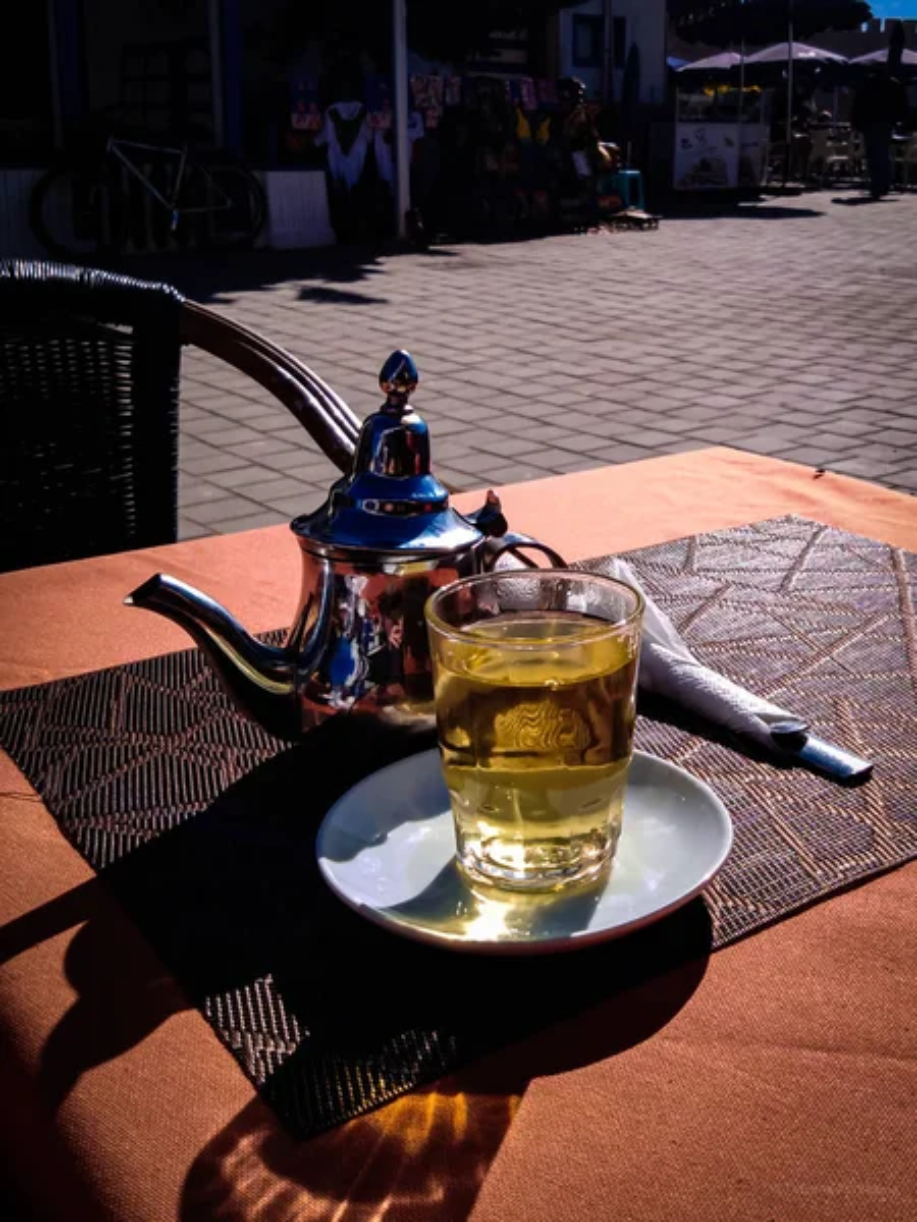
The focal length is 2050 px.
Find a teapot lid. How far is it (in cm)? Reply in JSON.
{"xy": [390, 483], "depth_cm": 76.7}
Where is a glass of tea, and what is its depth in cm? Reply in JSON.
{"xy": [536, 719], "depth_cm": 66.0}
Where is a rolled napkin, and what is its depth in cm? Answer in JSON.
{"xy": [722, 693], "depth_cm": 79.1}
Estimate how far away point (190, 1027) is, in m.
0.629
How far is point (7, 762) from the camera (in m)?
0.792
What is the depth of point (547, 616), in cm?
71.0
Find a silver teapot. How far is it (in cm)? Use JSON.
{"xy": [353, 585], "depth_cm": 76.0}
